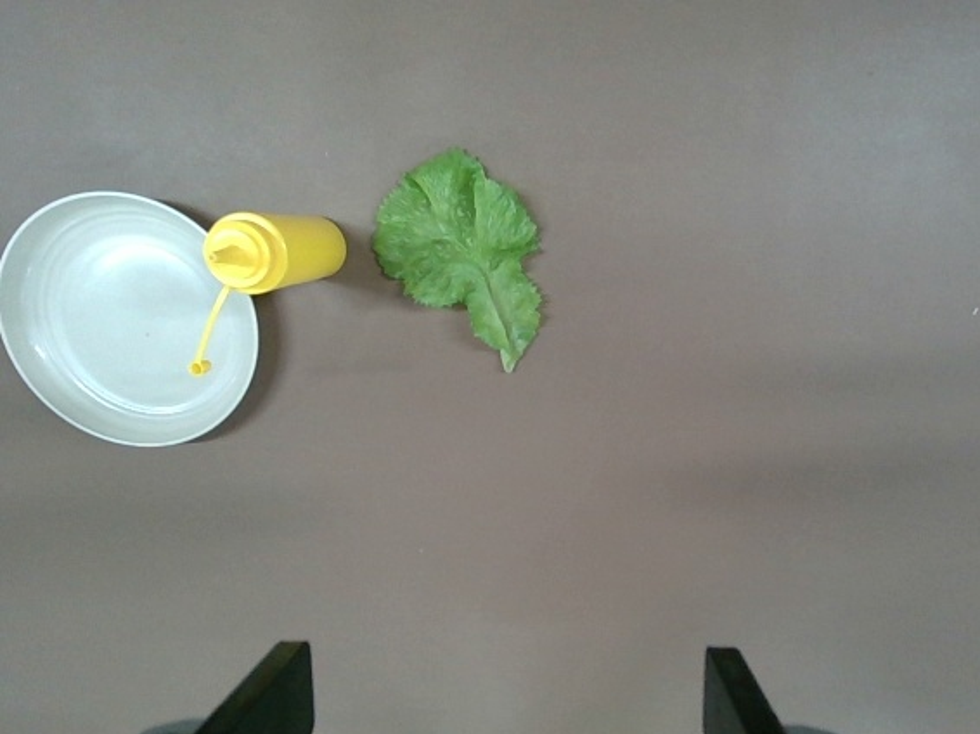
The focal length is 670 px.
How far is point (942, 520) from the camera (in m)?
0.597
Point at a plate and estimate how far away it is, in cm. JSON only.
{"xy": [109, 289], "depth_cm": 52.7}
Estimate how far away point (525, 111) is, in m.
0.501
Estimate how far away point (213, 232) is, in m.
0.380
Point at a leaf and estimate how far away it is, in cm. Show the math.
Location: (456, 238)
Endpoints: (394, 190), (539, 302)
Apparent span = √((539 - 394)² + (302 - 190)²) = 183 px
Actual span ≈ 13.9 cm
Depth = focal length × actual span / apparent span = 670 × 13.9 / 183 = 50.9 cm
